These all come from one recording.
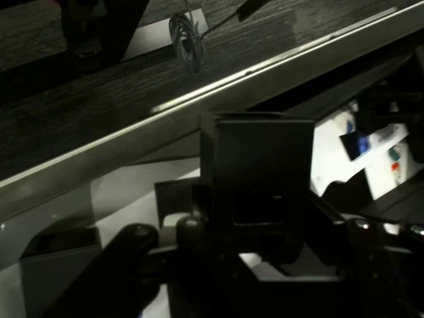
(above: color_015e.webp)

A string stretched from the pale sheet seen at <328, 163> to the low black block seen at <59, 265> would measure 22.1 cm.
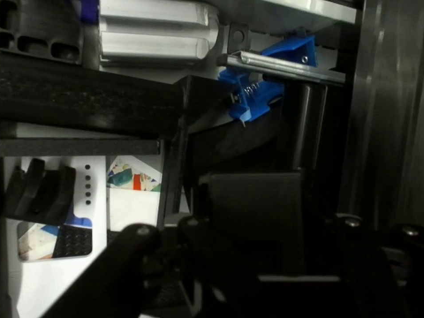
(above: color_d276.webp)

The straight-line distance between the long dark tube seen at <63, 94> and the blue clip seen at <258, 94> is 14.3 cm.
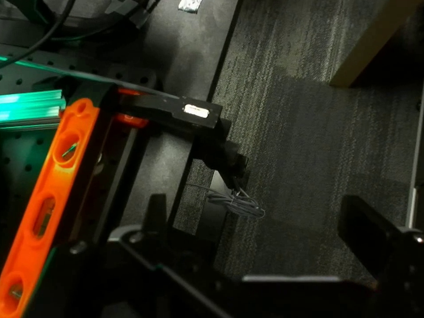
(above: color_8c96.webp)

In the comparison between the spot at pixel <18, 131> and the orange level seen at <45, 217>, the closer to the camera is the orange level seen at <45, 217>.
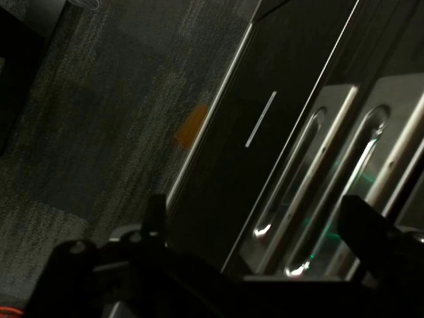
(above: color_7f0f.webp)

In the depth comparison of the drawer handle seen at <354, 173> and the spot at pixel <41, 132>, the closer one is the drawer handle seen at <354, 173>.
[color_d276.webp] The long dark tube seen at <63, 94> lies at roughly 19.1 cm from the camera.
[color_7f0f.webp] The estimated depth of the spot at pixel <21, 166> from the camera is 86.2 cm.
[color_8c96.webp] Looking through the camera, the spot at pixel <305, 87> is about 102.8 cm away.
